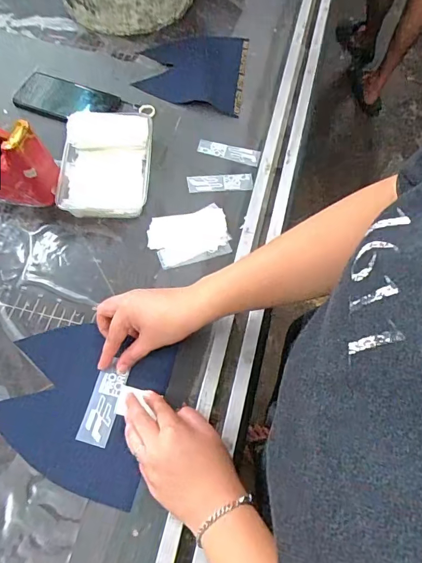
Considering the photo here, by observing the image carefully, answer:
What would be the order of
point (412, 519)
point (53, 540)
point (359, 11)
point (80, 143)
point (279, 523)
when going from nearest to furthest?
1. point (412, 519)
2. point (279, 523)
3. point (53, 540)
4. point (80, 143)
5. point (359, 11)

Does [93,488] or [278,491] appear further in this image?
[93,488]

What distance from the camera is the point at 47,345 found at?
1.611 ft

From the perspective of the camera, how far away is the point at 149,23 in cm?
71.1

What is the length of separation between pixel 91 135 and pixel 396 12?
2.02 metres

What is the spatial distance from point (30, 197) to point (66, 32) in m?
0.36

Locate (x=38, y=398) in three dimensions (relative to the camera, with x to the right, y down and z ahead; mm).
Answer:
(-197, 133, 464)

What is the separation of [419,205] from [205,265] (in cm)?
35.5

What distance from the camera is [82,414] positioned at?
0.46 metres

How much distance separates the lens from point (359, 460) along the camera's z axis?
17.3 centimetres

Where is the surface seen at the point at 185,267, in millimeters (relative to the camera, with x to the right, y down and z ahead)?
(-34, -19, 540)

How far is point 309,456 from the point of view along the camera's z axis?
0.20 metres

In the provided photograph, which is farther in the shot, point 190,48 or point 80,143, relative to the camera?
point 190,48

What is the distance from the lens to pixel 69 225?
1.834 feet

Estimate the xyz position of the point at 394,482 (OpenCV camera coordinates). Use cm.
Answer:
(7.0, 7.7, 15.6)

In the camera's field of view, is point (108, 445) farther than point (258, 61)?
No

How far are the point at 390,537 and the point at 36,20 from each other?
891 millimetres

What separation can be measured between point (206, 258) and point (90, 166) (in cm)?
21.5

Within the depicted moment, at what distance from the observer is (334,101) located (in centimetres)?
185.8

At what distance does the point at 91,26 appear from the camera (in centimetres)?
71.8

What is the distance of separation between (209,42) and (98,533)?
0.76 meters

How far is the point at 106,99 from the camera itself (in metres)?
0.64

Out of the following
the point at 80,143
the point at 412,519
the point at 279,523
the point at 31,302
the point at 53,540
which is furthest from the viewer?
the point at 80,143
